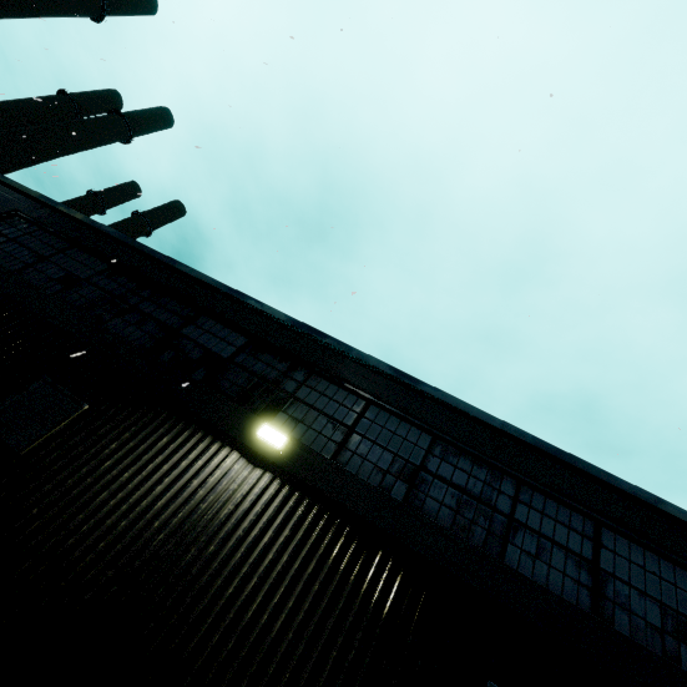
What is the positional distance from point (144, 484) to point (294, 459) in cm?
205

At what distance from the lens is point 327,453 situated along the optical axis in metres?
6.26

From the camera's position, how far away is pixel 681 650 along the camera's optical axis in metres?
4.99

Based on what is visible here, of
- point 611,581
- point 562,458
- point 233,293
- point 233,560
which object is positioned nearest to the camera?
point 233,560

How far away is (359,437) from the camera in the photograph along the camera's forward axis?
6554 mm

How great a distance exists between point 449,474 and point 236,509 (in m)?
3.24

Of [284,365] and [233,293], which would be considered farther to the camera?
[233,293]

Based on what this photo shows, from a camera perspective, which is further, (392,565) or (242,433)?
(242,433)

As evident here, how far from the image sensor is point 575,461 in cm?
645

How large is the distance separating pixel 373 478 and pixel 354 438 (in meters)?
0.73

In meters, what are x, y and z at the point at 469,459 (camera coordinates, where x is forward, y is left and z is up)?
(6.54, -2.05, -1.90)

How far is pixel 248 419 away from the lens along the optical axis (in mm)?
6320

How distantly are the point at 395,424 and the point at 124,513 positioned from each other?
13.6ft

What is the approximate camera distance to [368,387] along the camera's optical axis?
282 inches

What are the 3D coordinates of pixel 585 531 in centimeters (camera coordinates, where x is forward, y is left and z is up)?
(593, -355, -277)

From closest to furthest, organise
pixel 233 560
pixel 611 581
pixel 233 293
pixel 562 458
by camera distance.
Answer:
pixel 233 560
pixel 611 581
pixel 562 458
pixel 233 293

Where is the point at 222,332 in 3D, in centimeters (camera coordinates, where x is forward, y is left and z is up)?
(785, 239, 21)

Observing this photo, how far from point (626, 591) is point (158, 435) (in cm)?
682

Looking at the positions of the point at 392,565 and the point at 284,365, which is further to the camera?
the point at 284,365

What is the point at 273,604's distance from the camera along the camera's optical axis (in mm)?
4595

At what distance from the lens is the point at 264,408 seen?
6.70 meters

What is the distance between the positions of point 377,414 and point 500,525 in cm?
246

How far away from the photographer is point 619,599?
5.32m
